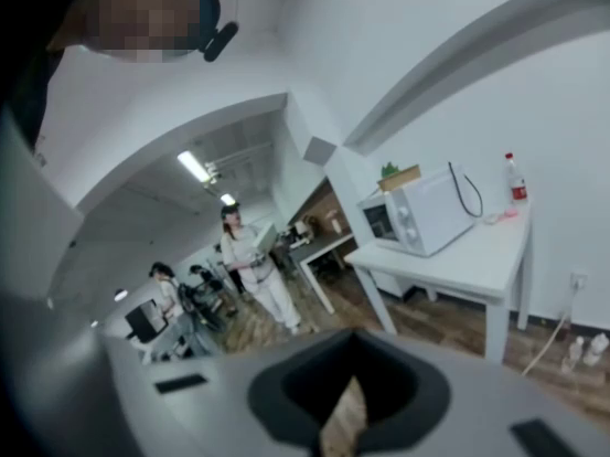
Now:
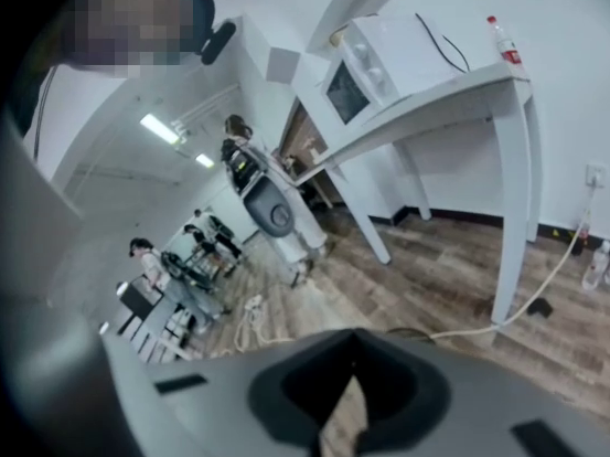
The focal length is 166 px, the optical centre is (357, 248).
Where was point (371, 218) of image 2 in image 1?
[380, 291]
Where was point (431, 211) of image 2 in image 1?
[438, 294]
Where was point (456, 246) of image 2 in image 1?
[457, 332]
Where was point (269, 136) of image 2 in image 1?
[294, 197]
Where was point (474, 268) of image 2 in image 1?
[471, 354]
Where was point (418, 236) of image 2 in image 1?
[425, 318]
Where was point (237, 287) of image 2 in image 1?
[242, 332]
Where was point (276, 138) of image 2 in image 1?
[300, 200]
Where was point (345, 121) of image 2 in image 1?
[375, 235]
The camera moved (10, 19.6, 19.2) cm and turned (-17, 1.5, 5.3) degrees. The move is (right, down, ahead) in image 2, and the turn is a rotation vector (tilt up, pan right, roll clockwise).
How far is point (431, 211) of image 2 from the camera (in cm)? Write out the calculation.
Same point in image 1: (438, 294)
Lens distortion: too large to triangulate
Depth ~ 115.2 cm
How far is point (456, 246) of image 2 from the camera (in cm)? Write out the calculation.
Same point in image 1: (457, 332)
Lens distortion: too large to triangulate
Depth ~ 86.9 cm
